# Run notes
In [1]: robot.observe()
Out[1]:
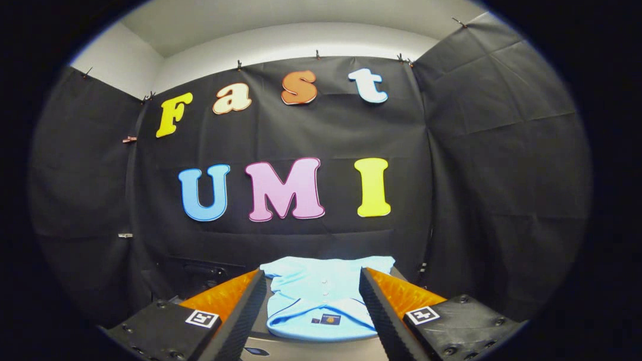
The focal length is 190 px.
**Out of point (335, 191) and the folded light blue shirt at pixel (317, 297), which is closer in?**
The folded light blue shirt at pixel (317, 297).

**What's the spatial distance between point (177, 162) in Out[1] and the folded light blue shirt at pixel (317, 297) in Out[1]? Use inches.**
My estimate is 41.6 inches.

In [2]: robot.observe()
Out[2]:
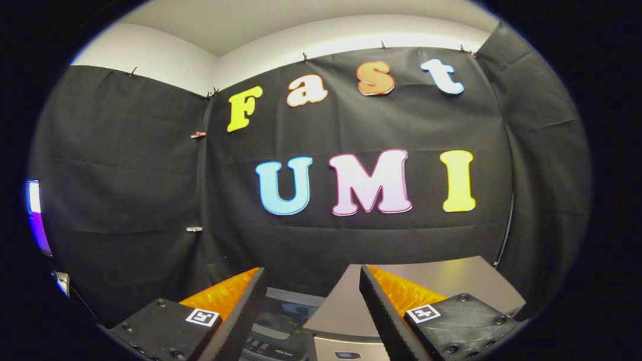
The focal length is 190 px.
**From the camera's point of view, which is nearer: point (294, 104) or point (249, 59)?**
I'd say point (294, 104).

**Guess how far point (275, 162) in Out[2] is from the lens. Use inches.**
The depth is 39.8 inches.

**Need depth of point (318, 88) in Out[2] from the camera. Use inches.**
The depth is 38.4 inches.

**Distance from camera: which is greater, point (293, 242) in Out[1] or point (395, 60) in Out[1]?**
The farther one is point (395, 60) in Out[1].

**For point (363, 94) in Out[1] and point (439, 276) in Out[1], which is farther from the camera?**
Point (363, 94) in Out[1] lies farther out.

